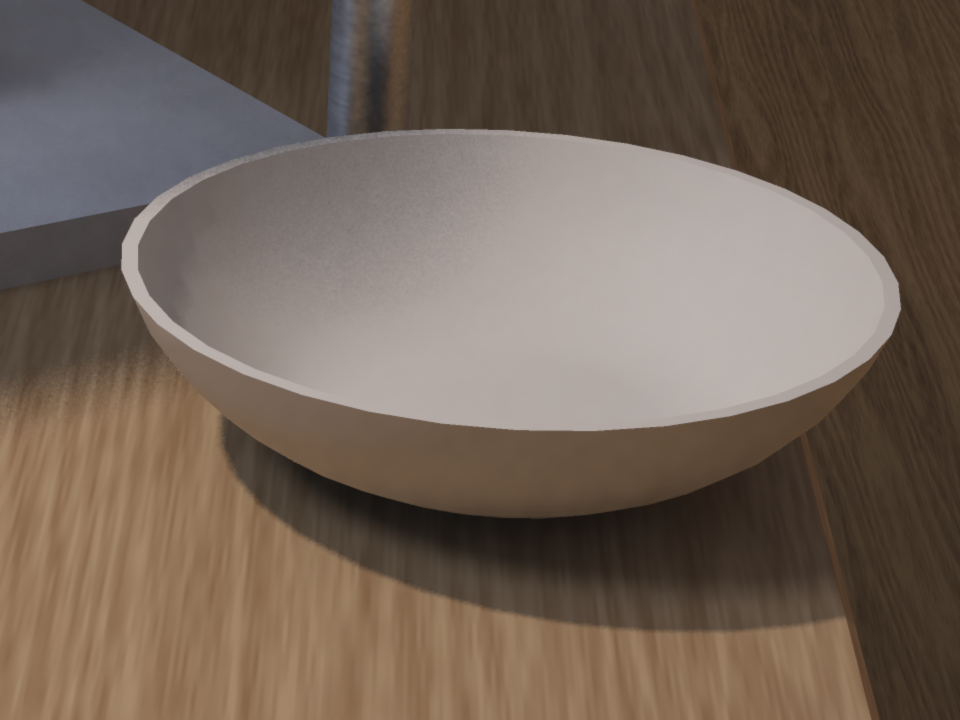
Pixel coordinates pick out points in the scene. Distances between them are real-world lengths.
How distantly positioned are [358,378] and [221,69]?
0.644 feet

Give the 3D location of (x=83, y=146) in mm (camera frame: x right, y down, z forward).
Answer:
(-88, -48, 701)

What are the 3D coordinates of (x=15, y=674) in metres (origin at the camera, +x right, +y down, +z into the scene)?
(-0.076, 0.051, 0.513)

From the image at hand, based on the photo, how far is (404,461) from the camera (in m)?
0.536

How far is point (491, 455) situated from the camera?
530 mm

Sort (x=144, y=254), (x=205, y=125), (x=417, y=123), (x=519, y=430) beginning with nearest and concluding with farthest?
(x=519, y=430) → (x=144, y=254) → (x=205, y=125) → (x=417, y=123)

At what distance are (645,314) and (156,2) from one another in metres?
0.249

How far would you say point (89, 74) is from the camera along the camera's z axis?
0.746 m

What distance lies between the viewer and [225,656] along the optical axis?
523 millimetres

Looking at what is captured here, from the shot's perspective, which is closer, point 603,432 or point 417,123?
point 603,432

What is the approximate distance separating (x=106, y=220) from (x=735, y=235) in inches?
5.29

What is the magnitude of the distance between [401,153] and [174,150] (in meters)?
0.073

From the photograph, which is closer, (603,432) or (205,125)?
(603,432)

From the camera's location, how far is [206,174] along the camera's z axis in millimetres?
625

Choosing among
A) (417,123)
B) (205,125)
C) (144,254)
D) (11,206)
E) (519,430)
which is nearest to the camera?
(519,430)

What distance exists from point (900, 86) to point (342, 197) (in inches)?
81.97

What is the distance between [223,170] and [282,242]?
2.0 cm

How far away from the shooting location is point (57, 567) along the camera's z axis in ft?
1.797

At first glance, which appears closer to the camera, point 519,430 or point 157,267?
point 519,430

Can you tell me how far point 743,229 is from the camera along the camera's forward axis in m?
0.637

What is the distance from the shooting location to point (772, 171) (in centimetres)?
247.4

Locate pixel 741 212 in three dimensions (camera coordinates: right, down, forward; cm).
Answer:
(5.3, -3.0, 63.8)

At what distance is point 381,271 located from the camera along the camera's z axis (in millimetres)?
643
